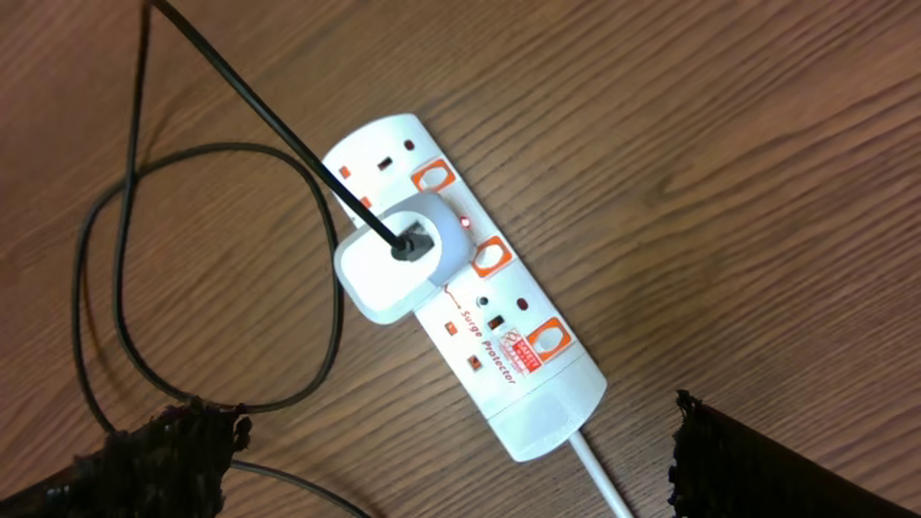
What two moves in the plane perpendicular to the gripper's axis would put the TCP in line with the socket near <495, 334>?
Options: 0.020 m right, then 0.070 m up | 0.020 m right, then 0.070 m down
0.020 m right, then 0.070 m down
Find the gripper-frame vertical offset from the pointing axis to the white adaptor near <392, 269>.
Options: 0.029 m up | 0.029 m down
0.029 m down
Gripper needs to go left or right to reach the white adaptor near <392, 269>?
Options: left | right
left
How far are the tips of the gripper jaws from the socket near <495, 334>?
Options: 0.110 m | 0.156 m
0.156 m
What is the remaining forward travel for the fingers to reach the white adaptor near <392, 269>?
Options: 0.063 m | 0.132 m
0.132 m
